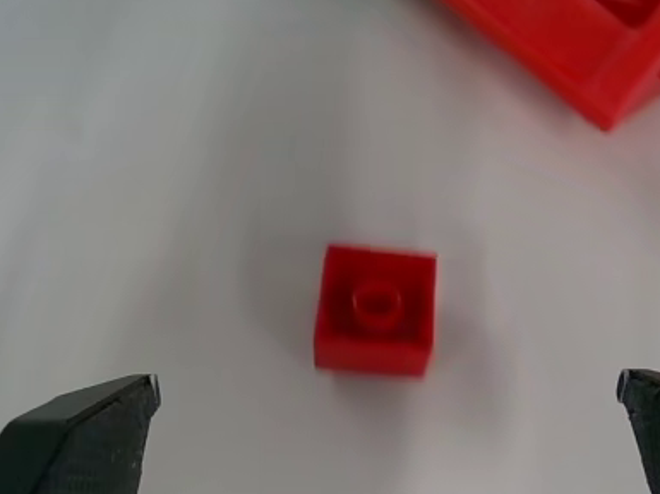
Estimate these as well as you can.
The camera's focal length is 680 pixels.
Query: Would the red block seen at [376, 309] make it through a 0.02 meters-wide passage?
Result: No.
